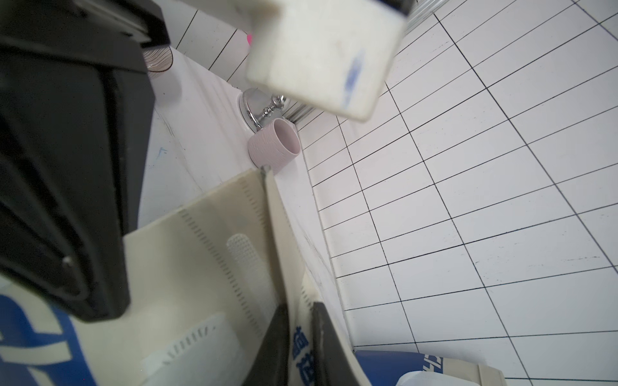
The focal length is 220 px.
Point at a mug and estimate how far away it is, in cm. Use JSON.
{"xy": [273, 145], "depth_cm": 46.3}
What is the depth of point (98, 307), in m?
0.084
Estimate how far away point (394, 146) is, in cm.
56.0
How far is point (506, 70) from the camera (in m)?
0.444
